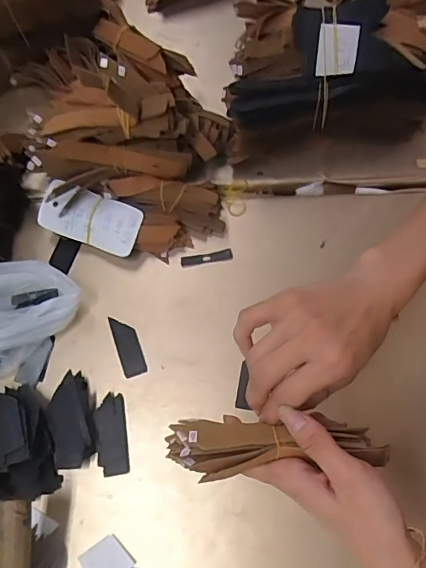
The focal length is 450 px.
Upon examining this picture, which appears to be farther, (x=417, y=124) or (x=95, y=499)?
(x=417, y=124)

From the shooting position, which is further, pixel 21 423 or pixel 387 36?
pixel 387 36

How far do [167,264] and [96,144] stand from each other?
0.13m

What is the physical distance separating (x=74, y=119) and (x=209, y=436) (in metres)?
0.32

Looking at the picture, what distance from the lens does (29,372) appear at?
1.480ft

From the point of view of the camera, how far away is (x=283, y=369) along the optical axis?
0.28 meters

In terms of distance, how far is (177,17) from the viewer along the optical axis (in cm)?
60.8

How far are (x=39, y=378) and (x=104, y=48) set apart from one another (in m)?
0.36

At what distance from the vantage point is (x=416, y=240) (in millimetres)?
327

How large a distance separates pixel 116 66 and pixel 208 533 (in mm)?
454

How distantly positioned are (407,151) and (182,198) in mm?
253

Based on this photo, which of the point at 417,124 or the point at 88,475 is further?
the point at 417,124

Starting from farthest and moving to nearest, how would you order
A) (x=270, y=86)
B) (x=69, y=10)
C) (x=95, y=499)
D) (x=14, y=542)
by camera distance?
(x=69, y=10)
(x=270, y=86)
(x=95, y=499)
(x=14, y=542)

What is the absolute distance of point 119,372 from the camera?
44.1 centimetres

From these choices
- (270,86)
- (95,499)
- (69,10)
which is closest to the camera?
(95,499)

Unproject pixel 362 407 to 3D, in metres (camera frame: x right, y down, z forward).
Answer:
(0.147, 0.122, 0.410)

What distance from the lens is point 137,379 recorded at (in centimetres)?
43.8

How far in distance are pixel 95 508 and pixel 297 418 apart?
9.34 inches

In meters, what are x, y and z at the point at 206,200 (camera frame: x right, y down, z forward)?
(-0.003, -0.078, 0.471)

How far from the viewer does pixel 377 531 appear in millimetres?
232

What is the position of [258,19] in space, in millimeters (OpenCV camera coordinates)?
(50, -257, 498)

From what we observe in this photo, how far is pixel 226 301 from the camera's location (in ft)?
1.51

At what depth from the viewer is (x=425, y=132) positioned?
489 millimetres
